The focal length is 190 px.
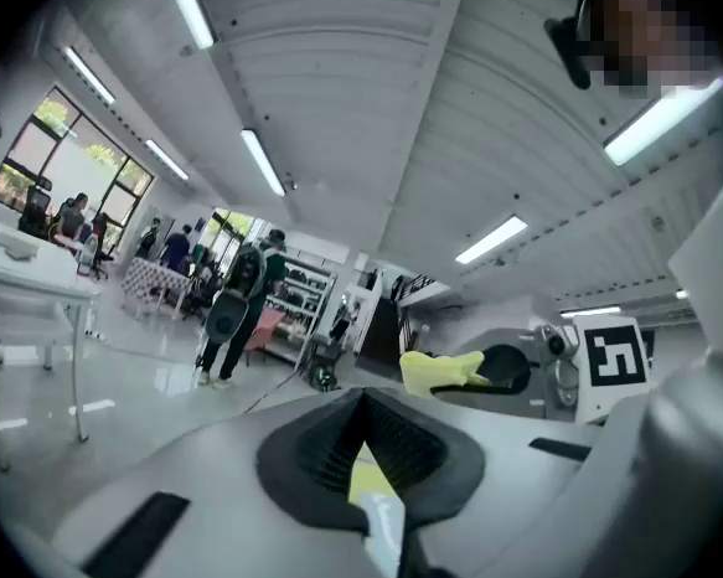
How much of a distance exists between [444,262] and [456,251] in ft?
1.879

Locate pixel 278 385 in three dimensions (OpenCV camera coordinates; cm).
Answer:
(-109.0, 125.3, 214.2)

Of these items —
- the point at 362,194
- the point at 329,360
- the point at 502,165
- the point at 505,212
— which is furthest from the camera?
the point at 329,360

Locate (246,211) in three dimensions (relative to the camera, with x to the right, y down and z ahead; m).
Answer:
(-2.731, -1.872, 3.871)

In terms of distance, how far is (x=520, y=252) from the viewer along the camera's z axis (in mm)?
2204

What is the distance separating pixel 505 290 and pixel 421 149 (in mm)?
3390

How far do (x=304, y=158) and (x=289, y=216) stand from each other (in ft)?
5.184

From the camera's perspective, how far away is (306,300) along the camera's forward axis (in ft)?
10.804

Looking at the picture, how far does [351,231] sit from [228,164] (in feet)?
8.638

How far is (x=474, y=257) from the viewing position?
91.33 inches

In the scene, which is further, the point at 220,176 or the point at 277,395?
the point at 220,176

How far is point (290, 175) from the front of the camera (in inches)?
103.56

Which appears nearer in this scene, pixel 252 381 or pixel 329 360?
pixel 252 381

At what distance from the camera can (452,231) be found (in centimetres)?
263.4

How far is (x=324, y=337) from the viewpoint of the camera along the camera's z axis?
3.223 meters

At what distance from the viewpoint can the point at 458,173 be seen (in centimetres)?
168.4

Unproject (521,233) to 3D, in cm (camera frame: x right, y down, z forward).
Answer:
(211.1, -75.4, 198.7)

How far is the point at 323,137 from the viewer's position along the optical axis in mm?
1797

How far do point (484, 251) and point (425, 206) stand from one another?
97.1 cm

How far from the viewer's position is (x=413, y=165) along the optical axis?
1827 millimetres

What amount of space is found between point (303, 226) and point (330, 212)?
97.4cm

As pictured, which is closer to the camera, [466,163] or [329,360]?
[466,163]

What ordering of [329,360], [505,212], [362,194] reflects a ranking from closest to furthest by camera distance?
[505,212] → [362,194] → [329,360]
